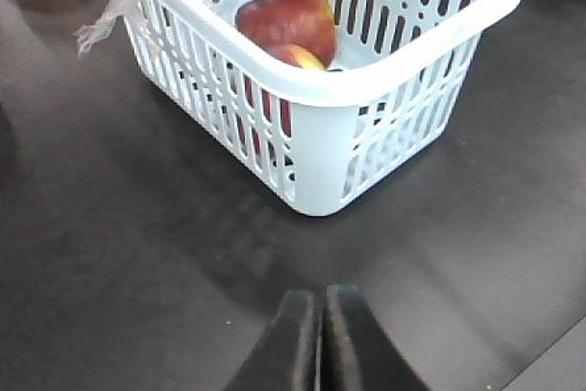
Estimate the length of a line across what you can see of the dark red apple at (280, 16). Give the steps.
Physical size ~ 7.5 cm
Edge pixels: (242, 5), (335, 32)
Size in the image = sqrt((335 - 242)**2 + (32 - 5)**2) = 97 px
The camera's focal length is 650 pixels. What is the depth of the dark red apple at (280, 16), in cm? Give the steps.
Depth = focal length * physical size / size in the image = 650 * 7.5 / 97 = 50.3 cm
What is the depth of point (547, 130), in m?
0.516
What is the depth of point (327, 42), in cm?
51.4
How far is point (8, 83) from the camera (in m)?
0.526
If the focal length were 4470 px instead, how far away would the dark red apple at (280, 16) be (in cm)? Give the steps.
Depth = focal length * physical size / size in the image = 4470 * 7.5 / 97 = 345.6 cm
